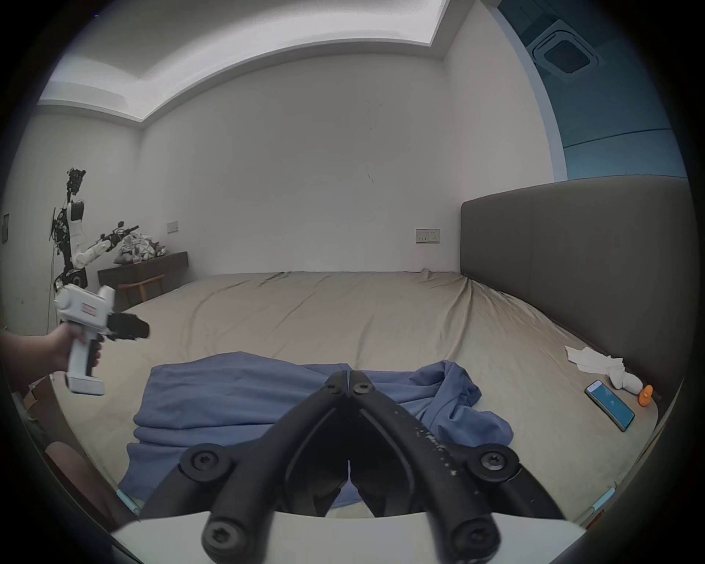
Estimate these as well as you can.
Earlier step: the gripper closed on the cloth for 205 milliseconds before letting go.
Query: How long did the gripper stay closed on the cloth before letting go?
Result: It stayed closed for 205 milliseconds.
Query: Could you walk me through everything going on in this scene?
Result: A black gripper reaches over a bed with a beige sheet, where a crumpled blue cloth lies in front of it. On the left, a hand holds a white and black handheld device, with a robotic arm standing further back. On the right, near a grey headboard, there is a phone, something thin and white like tissue, and a few small white and orange items.
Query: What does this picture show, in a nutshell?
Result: It shows a black gripper facing a crumpled blue cloth on a beige-covered bed in a bedroom.
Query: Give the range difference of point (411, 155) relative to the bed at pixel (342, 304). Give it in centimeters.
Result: 40.8
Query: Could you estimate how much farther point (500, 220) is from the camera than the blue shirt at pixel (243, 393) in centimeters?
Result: 53.6
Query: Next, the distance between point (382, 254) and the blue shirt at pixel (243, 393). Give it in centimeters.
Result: 125.5
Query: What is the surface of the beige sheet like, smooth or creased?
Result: The sheet is creased, with wrinkles running across it.
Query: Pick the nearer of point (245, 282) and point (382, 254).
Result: point (245, 282)
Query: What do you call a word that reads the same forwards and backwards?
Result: A palindrome
